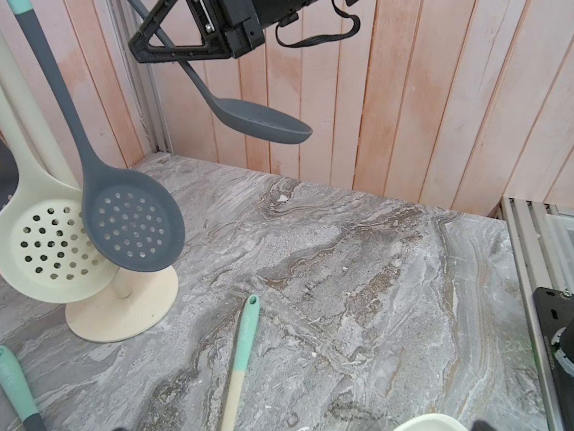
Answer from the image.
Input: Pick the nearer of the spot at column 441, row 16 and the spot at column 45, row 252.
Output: the spot at column 45, row 252
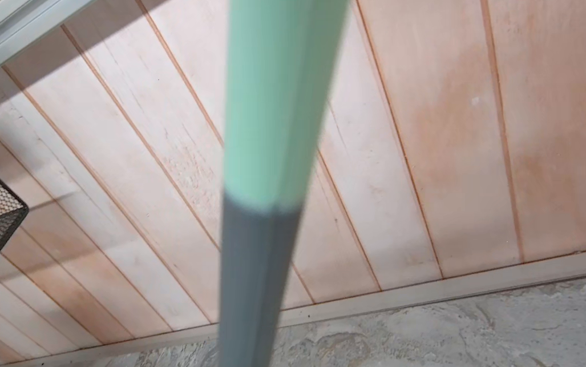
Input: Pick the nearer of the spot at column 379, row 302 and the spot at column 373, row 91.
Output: the spot at column 373, row 91
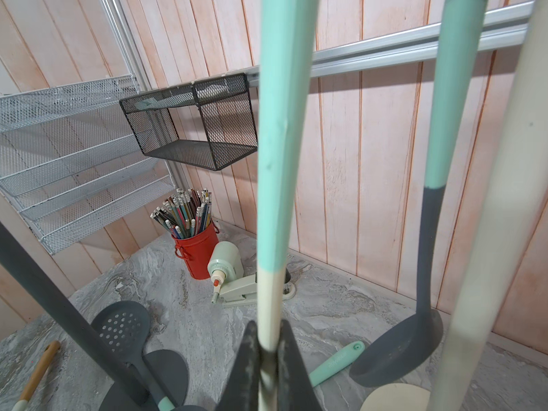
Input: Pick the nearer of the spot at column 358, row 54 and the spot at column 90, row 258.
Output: the spot at column 358, row 54
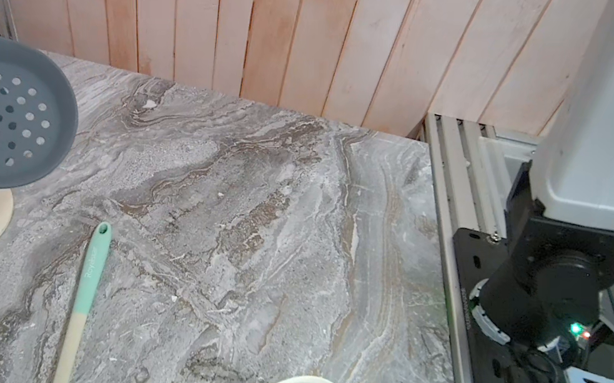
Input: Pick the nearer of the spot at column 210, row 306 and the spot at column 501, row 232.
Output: the spot at column 210, row 306
